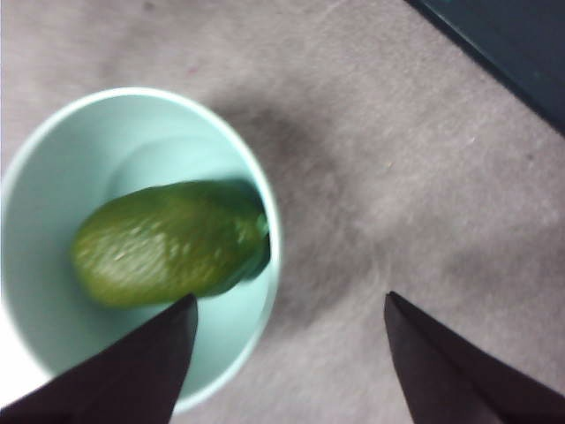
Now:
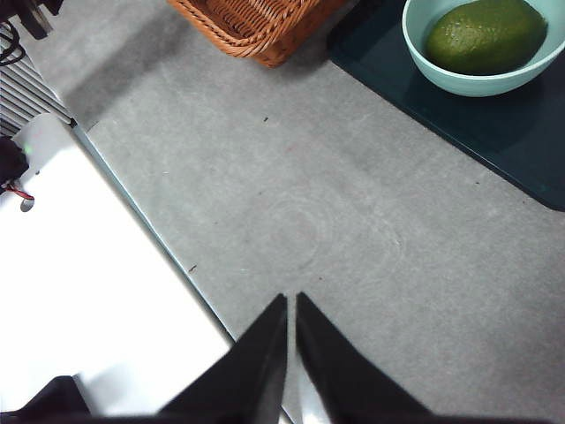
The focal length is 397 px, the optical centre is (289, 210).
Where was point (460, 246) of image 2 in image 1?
[485, 276]
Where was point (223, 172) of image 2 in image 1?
hidden
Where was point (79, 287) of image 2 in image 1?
out of view
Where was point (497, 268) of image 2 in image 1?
[545, 319]
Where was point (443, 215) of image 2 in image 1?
[461, 216]
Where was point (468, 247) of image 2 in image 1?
[499, 278]
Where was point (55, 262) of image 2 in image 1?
out of view
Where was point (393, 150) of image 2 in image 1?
[379, 82]
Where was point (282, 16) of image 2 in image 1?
out of view
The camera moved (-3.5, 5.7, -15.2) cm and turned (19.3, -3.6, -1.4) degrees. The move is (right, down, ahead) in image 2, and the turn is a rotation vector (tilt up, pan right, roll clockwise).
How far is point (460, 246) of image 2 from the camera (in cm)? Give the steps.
Match in image 1: (485, 276)
Lens distortion: small
Without the rotation = (485, 276) rotated by (-19.3, 3.6, 1.4) degrees = (542, 440)
Disparity in y = 440 − 246 = 194 px
Pixels from centre = 440 − 210 = 230 px
Depth = (focal length × move down − pixels from centre × move ahead) / disparity = (397 × 5.7 − 230 × (-15.2)) / 194 = (2262.9 − (-3496)) / 194 = 5758.9 / 194 = 29.7 cm
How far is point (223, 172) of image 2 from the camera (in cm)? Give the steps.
Match in image 1: hidden, so can't triangulate
Depth by eye ≈ 38.2 cm
